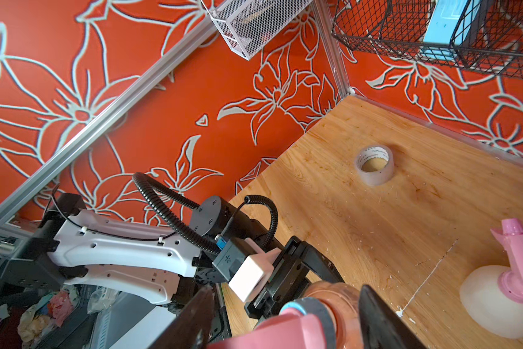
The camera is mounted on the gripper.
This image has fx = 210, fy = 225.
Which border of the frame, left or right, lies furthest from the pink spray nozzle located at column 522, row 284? Left
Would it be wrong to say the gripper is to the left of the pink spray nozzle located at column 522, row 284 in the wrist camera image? No
